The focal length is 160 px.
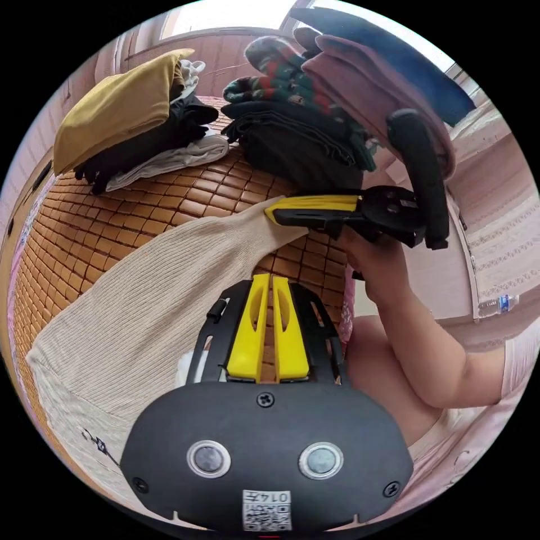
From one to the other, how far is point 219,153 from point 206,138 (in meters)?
0.05

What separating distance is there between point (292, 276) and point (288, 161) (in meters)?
0.19

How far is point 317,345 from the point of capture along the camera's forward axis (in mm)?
71

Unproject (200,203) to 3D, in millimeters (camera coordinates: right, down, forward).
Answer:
(-112, -113, 221)

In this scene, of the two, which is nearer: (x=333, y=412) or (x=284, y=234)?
(x=333, y=412)

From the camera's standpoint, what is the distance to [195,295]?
0.603 feet

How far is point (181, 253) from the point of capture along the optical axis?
0.19m

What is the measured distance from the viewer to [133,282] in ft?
0.54

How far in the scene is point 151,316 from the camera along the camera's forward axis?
16.0 cm

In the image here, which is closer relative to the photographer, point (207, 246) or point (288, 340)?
point (288, 340)

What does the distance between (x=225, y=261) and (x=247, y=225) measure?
0.07 m

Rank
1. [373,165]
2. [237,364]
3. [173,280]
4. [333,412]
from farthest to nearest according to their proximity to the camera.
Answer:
[373,165] → [173,280] → [237,364] → [333,412]

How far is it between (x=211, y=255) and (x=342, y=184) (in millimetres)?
253

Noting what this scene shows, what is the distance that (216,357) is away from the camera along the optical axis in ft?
0.21

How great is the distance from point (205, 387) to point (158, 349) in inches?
6.53

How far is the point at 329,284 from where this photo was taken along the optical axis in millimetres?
247

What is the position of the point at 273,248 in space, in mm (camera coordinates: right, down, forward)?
(2, -39, 230)

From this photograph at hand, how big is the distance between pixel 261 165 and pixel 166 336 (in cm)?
31.7

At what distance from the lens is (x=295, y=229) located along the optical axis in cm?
24.8

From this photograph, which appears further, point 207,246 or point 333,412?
point 207,246

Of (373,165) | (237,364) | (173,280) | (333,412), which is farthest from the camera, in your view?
(373,165)

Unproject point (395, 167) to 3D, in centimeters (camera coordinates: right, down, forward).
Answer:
(90.3, -77.9, 77.1)

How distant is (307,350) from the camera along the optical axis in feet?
0.23
